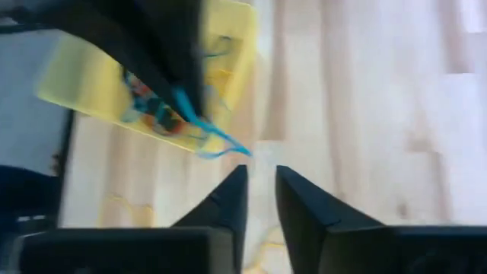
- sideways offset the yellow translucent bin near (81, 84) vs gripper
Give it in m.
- 0.262 metres left.
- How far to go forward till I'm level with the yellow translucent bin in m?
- 0.291 metres.
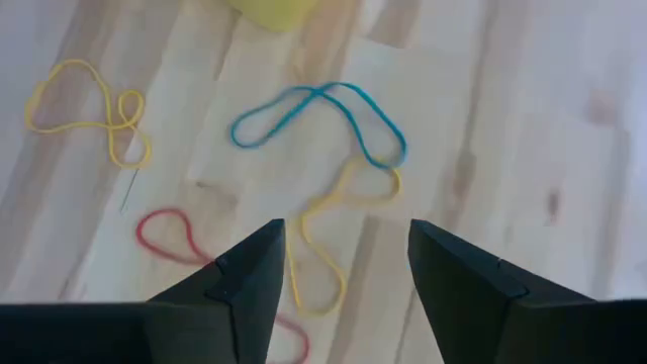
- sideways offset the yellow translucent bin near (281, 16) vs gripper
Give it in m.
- 0.042 metres left.
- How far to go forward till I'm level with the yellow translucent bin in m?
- 0.184 metres.
